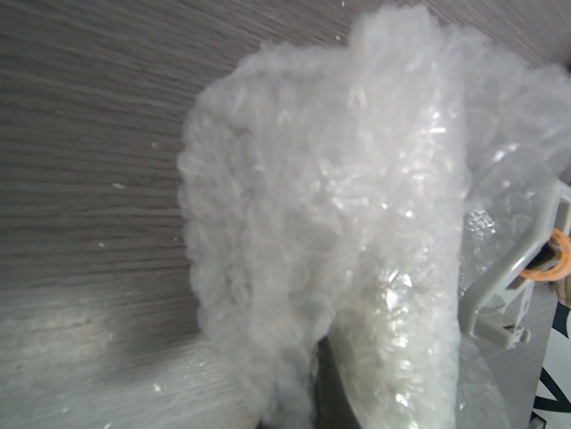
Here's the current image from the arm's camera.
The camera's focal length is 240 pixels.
the spot at <63, 166> camera range:
0.075m
the spot at <100, 76> camera range:
0.075m
the spot at <211, 19> camera range:
0.083m
